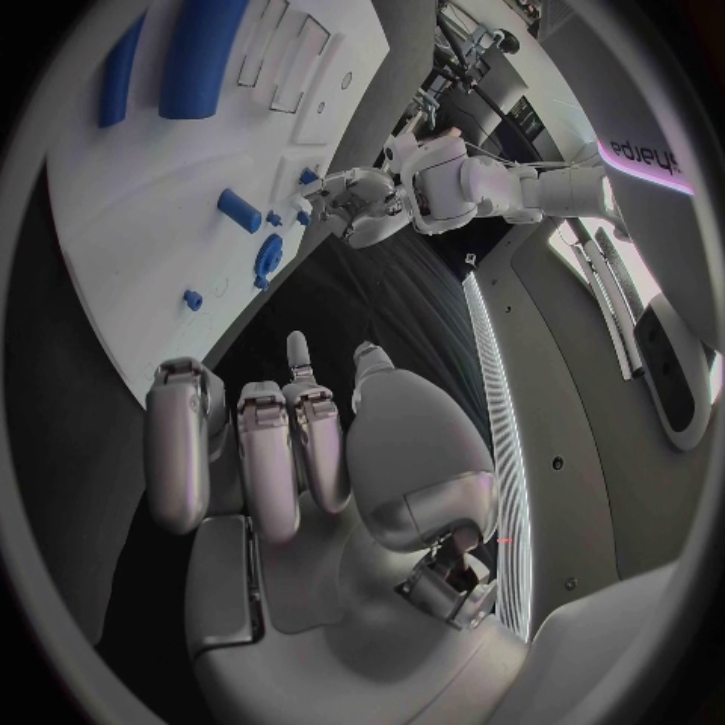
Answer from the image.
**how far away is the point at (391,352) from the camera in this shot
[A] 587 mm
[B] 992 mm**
[B]

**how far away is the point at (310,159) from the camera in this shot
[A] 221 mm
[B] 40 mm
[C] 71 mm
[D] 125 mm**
[A]

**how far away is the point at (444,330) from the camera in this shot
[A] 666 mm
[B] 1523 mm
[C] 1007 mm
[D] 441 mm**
[B]

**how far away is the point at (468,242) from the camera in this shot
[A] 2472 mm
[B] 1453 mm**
[A]

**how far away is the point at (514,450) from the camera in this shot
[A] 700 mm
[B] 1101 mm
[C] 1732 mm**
[B]

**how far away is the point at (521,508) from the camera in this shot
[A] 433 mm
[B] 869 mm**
[B]

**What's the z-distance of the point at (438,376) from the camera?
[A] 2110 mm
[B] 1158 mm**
[B]

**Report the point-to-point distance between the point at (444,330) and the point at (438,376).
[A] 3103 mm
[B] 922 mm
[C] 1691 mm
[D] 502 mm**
[D]

